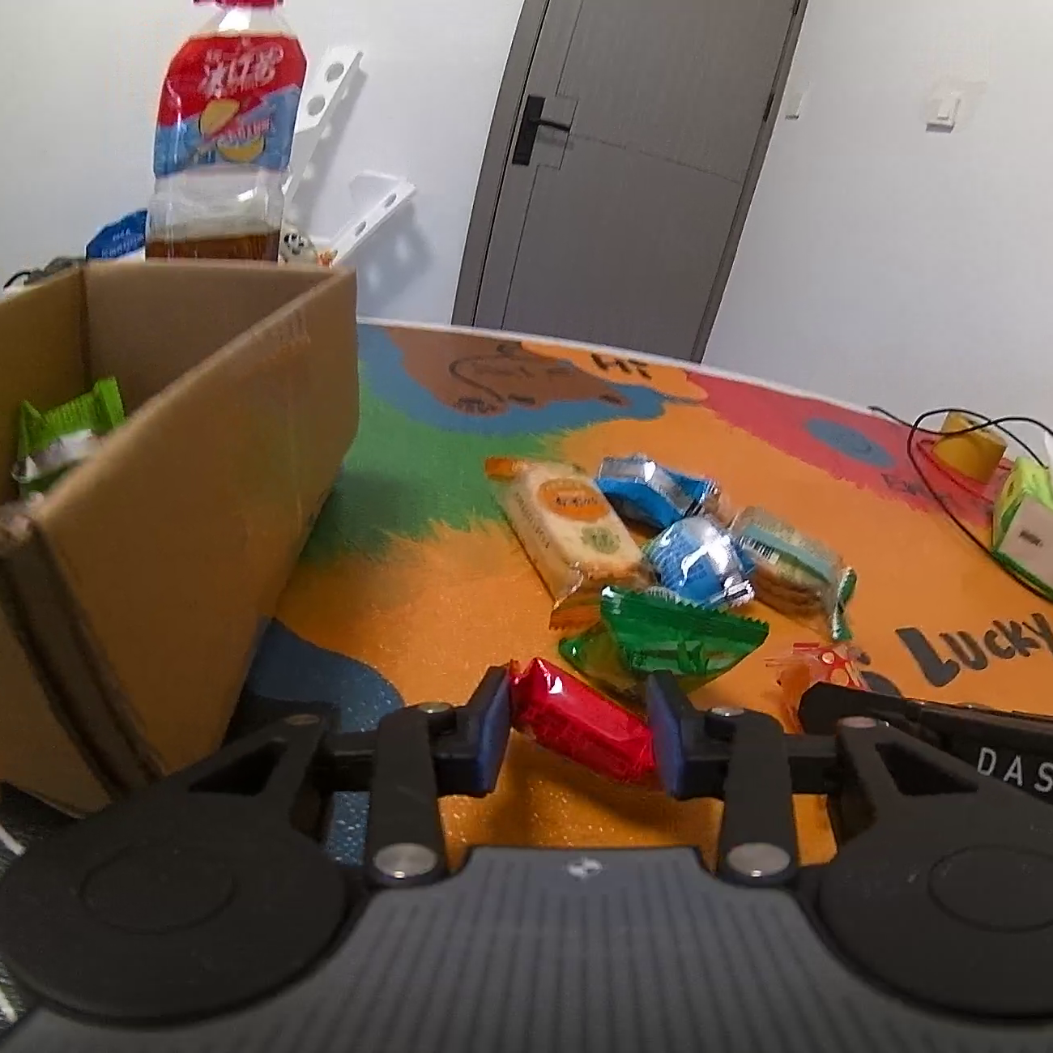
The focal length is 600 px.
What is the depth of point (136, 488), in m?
0.08
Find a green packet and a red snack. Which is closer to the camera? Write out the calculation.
Green packet: pixel (644, 634), depth ≈ 17.6 cm
Red snack: pixel (558, 710), depth ≈ 14.5 cm
Compare the depths: 14.5 < 17.6
Answer: red snack
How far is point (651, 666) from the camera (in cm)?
17.5
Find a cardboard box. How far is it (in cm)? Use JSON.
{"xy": [104, 620], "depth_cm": 7.3}
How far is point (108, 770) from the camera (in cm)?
8.1
